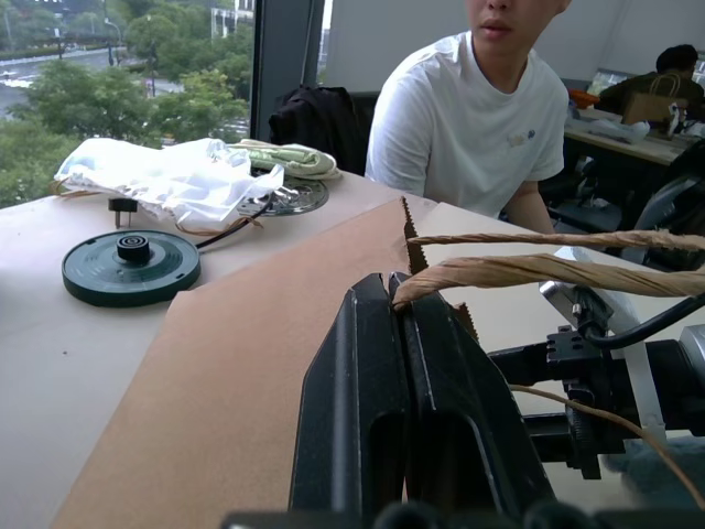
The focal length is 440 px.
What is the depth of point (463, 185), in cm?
87.4
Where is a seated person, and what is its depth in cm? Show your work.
Pixel: (474, 122)
Edges: (381, 90), (567, 117)
Size in pixels = √((567 − 381)² + (117 − 90)²) = 188 px
True size ≈ 39.3 cm
Distance = focal length × true size ÷ size in pixels = 440 × 39.3 ÷ 188 = 92.0 cm
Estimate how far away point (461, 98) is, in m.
0.827
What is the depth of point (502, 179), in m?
0.892
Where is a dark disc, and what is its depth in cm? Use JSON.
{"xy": [130, 266], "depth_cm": 41.5}
